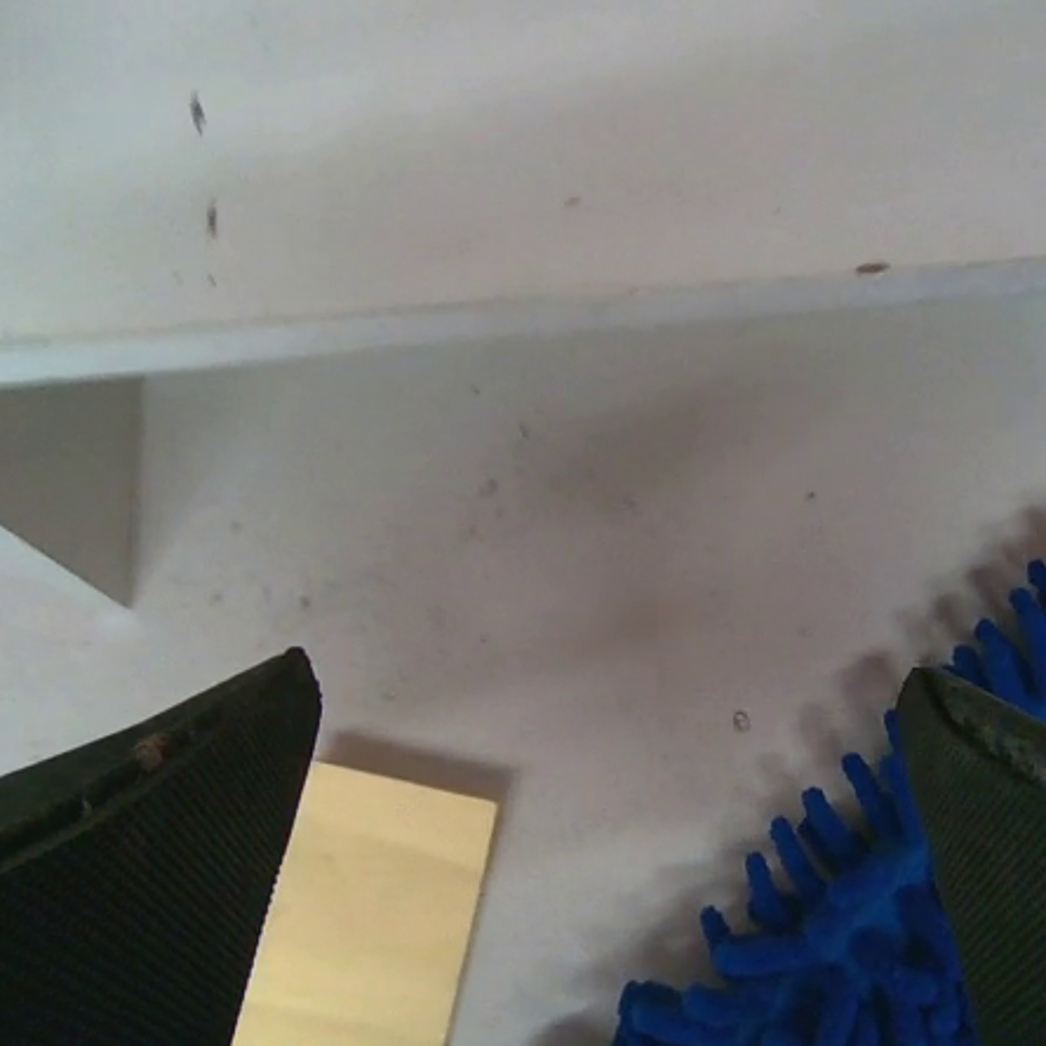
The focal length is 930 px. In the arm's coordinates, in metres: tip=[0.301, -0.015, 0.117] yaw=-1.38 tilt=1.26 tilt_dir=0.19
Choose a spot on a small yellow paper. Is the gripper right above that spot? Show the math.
Small yellow paper: pixel (346, 1016)
Where the gripper would land: (611, 788)
Error right in the image ≈ -0.064 m
Error up in the image ≈ -0.057 m
Image right, in the arm's axes = (cos(yaw), sin(yaw)) = (cos(-1.38), sin(-1.38)) = (0.190, -0.982)
Image up, in the arm's axes = (-sin(yaw), cos(yaw)) = (0.982, 0.190)
Move = error right * image right + error up * image up = -0.064 * (0.190, -0.982) + (-0.057) * (0.982, 0.190) = (-0.068, 0.052) m
Goal = tip + move = (0.301, -0.015) + (-0.068, 0.052) = (0.233, 0.037) m
Distance to move = sqrt((-0.068)^2 + 0.052^2) = 0.086 m
Lined up (within 0.02 m)? 0.086 >= 0.02, so no
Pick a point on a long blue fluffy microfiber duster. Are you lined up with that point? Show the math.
Long blue fluffy microfiber duster: pixel (833, 1023)
Where the gripper would land: (611, 788)
Error right in the image ≈ 0.048 m
Error up in the image ≈ -0.054 m
Image right, in the arm's axes = (cos(yaw), sin(yaw)) = (cos(-1.38), sin(-1.38)) = (0.190, -0.982)
Image up, in the arm's axes = (-sin(yaw), cos(yaw)) = (0.982, 0.190)
Move = error right * image right + error up * image up = 0.048 * (0.190, -0.982) + (-0.054) * (0.982, 0.190) = (-0.044, -0.057) m
Goal = tip + move = (0.301, -0.015) + (-0.044, -0.057) = (0.257, -0.072) m
Distance to move = sqrt((-0.044)^2 + (-0.057)^2) = 0.072 m
Lined up (within 0.02 m)? 0.072 >= 0.02, so no
